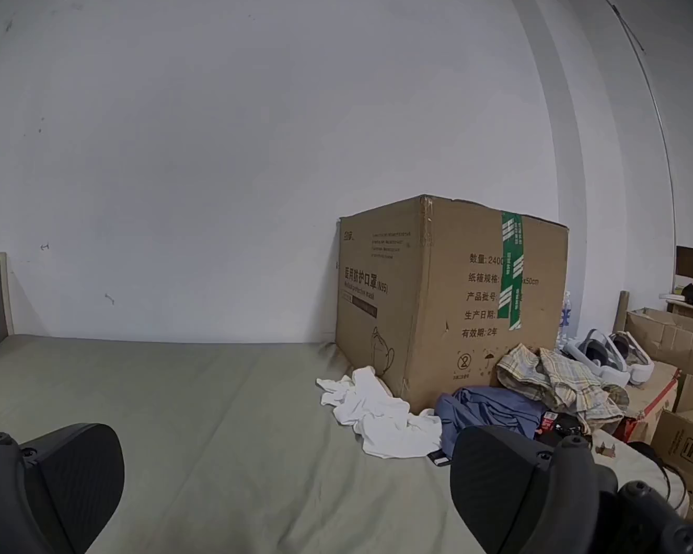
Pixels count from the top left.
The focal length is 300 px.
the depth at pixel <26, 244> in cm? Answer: 74.2
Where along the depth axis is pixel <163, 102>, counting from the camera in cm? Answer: 89.3
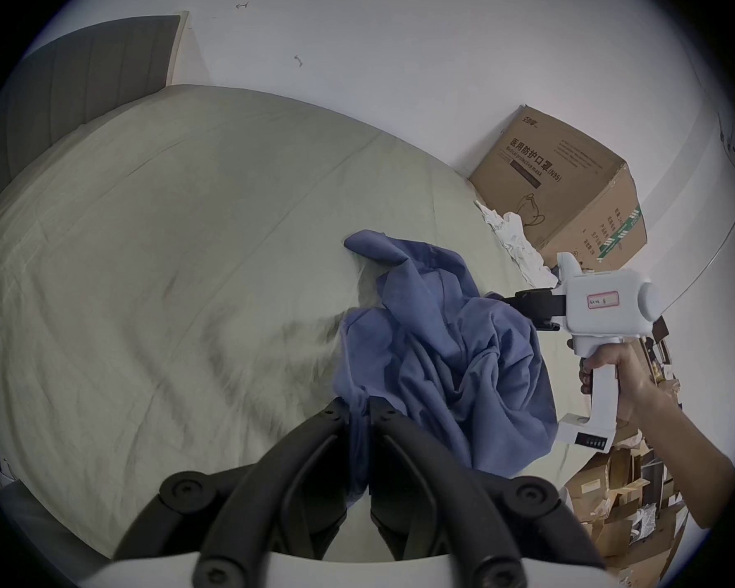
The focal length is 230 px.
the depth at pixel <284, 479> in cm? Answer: 4.9
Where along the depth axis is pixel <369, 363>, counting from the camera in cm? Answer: 19.4
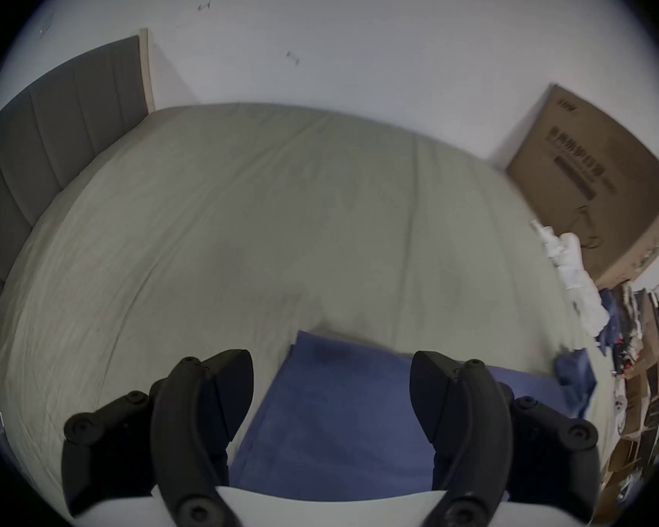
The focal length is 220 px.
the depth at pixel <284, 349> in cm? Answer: 18.4
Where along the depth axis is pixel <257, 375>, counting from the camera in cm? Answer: 16.6
